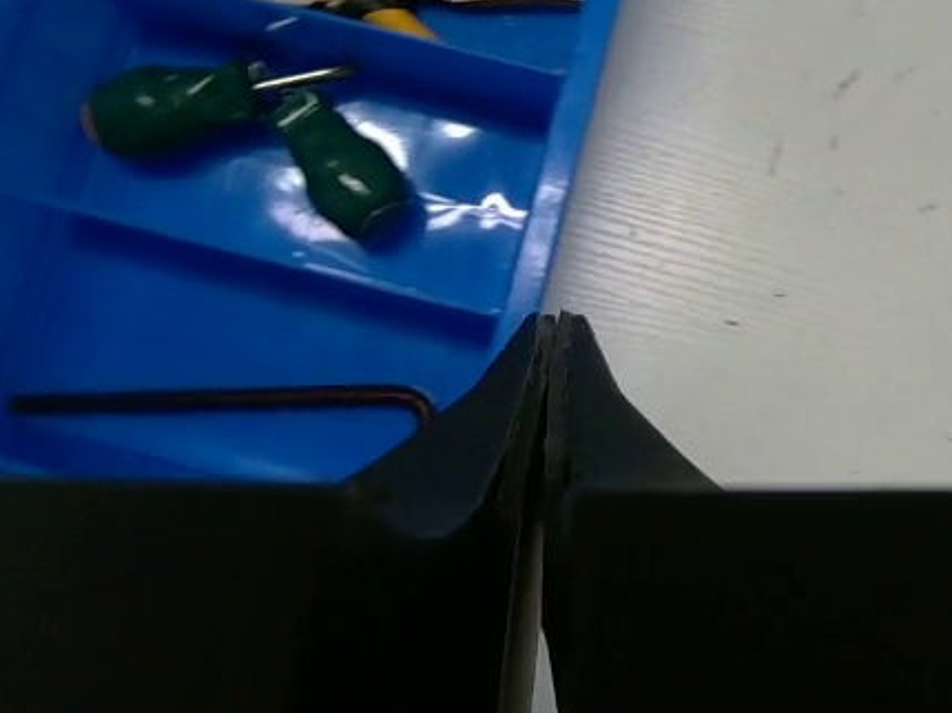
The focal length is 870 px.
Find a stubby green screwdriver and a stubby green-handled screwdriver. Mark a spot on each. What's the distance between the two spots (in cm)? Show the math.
Stubby green screwdriver: pixel (147, 109), depth ~ 30.9 cm
Stubby green-handled screwdriver: pixel (359, 191), depth ~ 30.6 cm
Offset in the image plane ~ 8.3 cm
Depth offset = 30.9 - 30.6 = 0.3 cm
Straight-line distance = sqrt(offset in the image plane**2 + depth offset**2) = sqrt(8.3**2 + 0.3**2) = 8.3 cm
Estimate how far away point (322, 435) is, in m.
0.323
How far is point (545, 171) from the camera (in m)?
0.259
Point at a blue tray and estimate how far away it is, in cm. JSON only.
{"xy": [54, 264], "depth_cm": 32.4}
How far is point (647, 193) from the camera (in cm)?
34.0
